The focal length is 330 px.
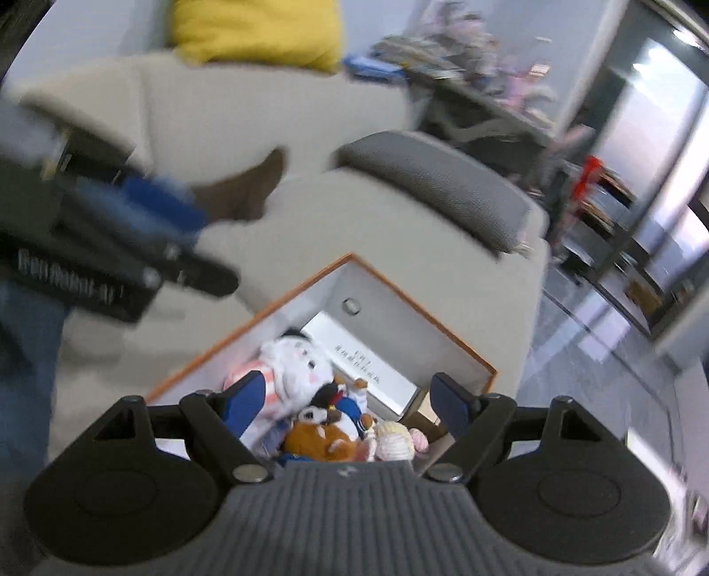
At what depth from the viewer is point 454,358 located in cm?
34.8

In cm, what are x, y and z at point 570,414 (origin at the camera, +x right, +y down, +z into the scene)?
(5.8, 3.1, 7.3)

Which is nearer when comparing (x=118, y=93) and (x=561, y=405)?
(x=561, y=405)

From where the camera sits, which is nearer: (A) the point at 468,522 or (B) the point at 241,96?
(A) the point at 468,522

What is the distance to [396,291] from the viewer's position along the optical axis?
354 millimetres

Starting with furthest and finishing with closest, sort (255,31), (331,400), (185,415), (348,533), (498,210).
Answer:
(498,210) > (255,31) > (331,400) > (185,415) > (348,533)

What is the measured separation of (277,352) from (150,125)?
0.434 m

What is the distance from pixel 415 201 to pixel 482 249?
0.629 ft

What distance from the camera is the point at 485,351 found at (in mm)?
461

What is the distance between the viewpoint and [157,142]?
0.421m

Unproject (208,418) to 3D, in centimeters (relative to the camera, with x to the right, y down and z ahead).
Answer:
(-3.9, 3.0, 7.6)

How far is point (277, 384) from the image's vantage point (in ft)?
0.883

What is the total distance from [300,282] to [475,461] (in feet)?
1.392

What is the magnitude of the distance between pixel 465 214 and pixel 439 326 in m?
0.433

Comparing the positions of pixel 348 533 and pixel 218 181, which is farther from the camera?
pixel 218 181

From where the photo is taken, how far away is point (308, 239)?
0.540m

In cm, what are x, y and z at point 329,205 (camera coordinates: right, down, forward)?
(-5.7, -18.5, 62.8)

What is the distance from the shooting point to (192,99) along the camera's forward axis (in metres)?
0.444

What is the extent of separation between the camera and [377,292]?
36.9cm

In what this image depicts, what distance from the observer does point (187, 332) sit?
360 millimetres

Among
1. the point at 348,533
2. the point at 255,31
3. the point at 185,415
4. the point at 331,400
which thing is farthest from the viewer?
the point at 255,31

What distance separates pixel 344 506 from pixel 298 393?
0.758 ft

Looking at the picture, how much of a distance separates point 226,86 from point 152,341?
46.9 centimetres
